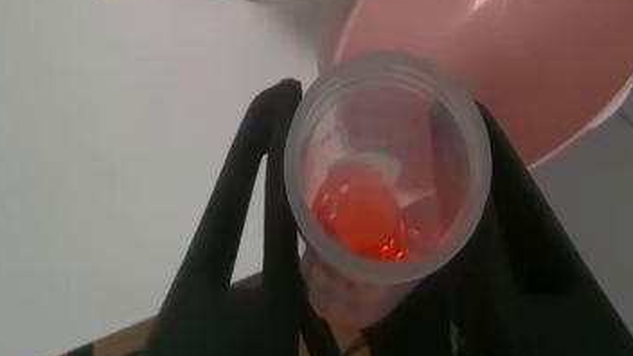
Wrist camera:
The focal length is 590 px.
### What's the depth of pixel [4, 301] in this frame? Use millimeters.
323 millimeters

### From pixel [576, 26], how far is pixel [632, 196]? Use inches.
9.6 inches

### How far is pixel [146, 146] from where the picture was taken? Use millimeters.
283 millimeters

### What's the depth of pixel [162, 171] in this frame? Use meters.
0.297 meters

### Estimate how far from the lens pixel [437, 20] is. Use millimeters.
276 millimeters

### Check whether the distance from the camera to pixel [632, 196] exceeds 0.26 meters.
yep

